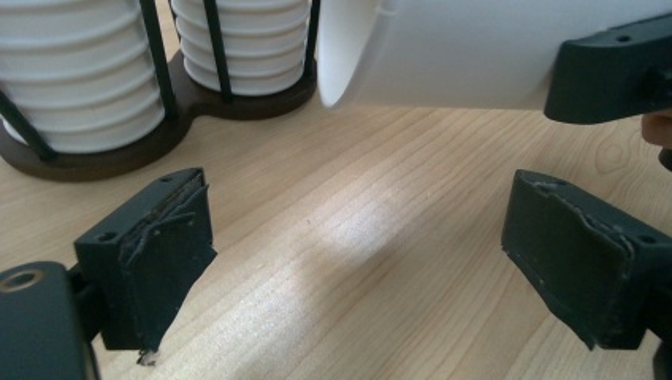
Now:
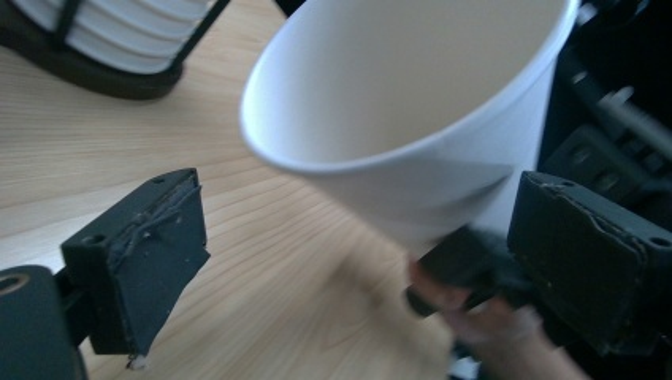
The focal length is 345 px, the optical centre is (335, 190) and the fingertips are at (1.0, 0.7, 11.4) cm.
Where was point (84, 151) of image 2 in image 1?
[266, 167]
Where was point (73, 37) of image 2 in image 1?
[232, 86]
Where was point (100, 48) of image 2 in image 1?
[251, 85]
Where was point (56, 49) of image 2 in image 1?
[228, 101]
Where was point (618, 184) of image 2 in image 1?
out of view
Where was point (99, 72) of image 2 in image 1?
[257, 103]
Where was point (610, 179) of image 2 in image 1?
out of view
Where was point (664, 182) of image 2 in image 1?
out of view
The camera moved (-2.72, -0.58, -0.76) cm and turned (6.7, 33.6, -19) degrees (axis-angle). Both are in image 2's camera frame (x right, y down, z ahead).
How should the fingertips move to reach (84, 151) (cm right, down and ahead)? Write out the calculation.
In image 1: (266, 167)
Lens distortion: small
With the camera's turn undone = (266, 167) rotated by (-6.7, -33.6, 19) degrees = (8, 136)
Disparity in x = 8 - 84 = -76 px
Pixels from centre = 8 - 335 = -327 px
Depth = (focal length * move right - pixels from centre * move ahead) / disparity = (345 * (-2.72) - (-327) * (-0.76)) / (-76) = (-938.4 - 248.52) / (-76) = -1186.92 / (-76) = 15.6 cm
Right of the camera ~ -11.5 cm
Down from the camera ~ -1.8 cm
Offset = (right, down, depth) - fingertips = (-11.5, -1.8, 15.6) - (1.0, 0.7, 11.4) = (-12.5, -2.5, 4.2) cm
Between the fingers? no
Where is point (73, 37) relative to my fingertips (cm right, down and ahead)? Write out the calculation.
In image 1: (232, 86)
Lens distortion: small
With the camera's turn undone = (232, 86) rotated by (-6.7, -33.6, 19) degrees = (0, 16)
Disparity in x = 0 - 73 = -73 px
Pixels from centre = 0 - 335 = -335 px
Depth = (focal length * move right - pixels from centre * move ahead) / disparity = (345 * (-2.72) - (-335) * (-0.76)) / (-73) = (-938.4 - 254.6) / (-73) = -1193 / (-73) = 16.3 cm
Right of the camera = (x - centre x) * depth / focal length = (73 - 335) * 16.3 / 345 = -12.4 cm
Down from the camera = (y - centre y) * depth / focal length = (37 - 190) * 16.3 / 345 = -7.2 cm
Offset = (right, down, depth) - fingertips = (-12.4, -7.2, 16.3) - (1.0, 0.7, 11.4) = (-13.4, -7.9, 4.9) cm
Between the fingers? no
